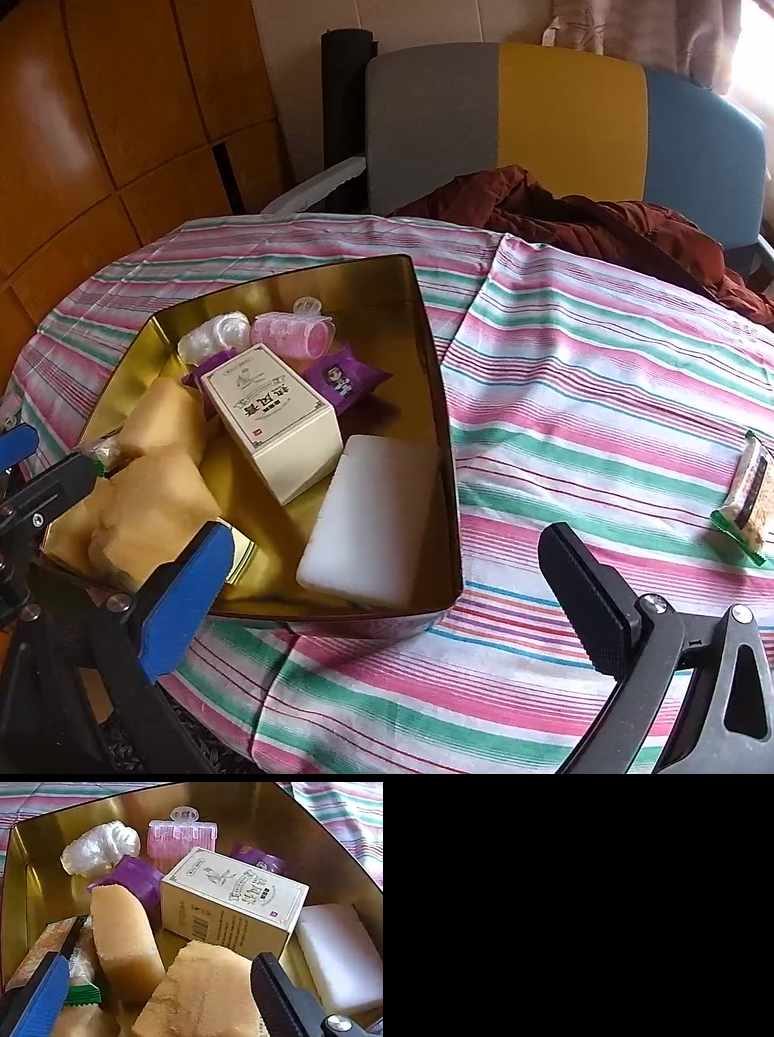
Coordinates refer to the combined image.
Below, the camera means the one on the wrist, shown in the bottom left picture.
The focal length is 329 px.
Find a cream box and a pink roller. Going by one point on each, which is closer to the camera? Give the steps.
Cream box: pixel (233, 901), depth ≈ 21.4 cm
Pink roller: pixel (183, 837), depth ≈ 29.9 cm
Depths: 21.4 < 29.9
Answer: cream box
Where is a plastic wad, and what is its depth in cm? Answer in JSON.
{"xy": [100, 845], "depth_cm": 29.7}
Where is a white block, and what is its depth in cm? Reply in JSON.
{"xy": [345, 957], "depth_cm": 20.6}
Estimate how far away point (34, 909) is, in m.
0.29
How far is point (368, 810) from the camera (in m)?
0.38
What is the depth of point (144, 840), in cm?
34.1
